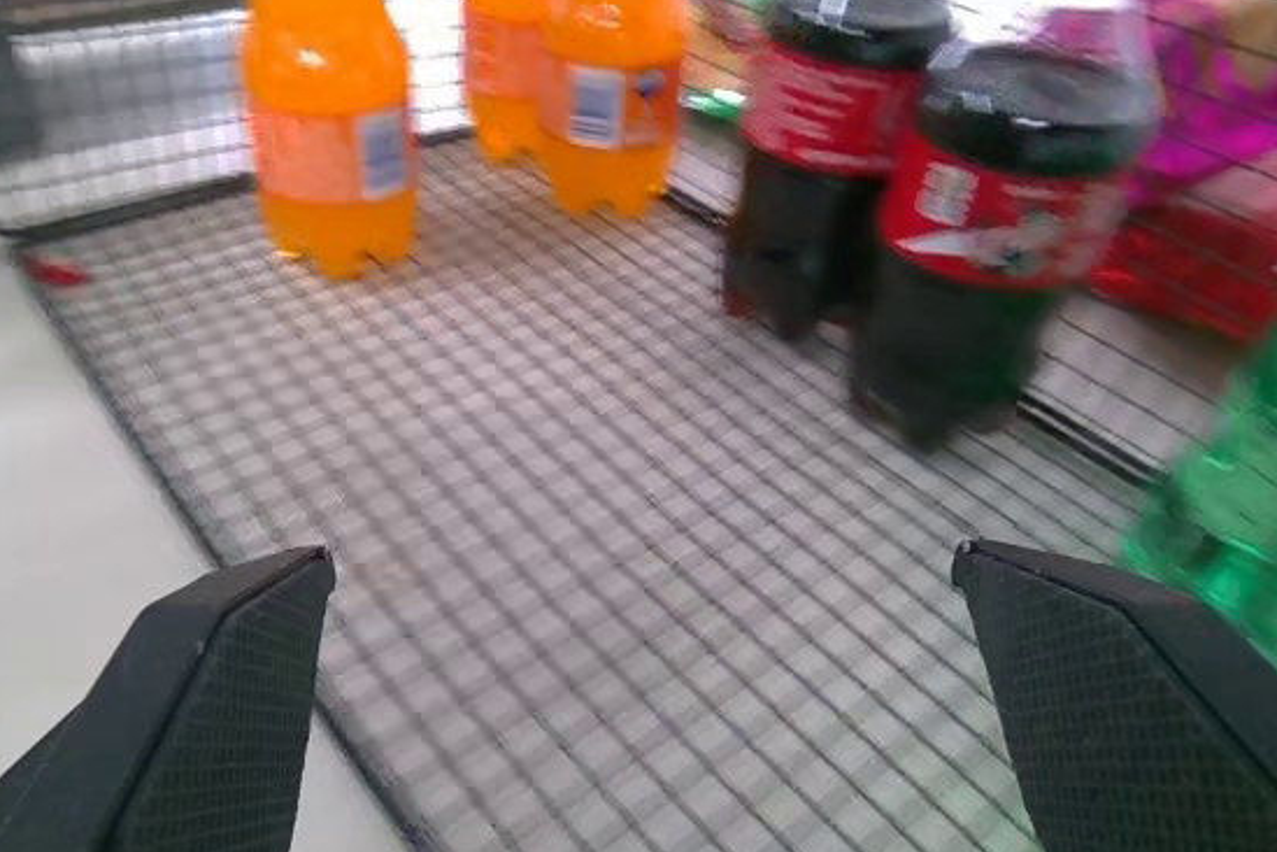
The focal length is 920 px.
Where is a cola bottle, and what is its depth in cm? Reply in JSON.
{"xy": [1038, 112], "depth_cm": 23.2}
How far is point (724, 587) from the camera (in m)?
0.27
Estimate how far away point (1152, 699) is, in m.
0.07
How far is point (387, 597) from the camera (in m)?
0.26
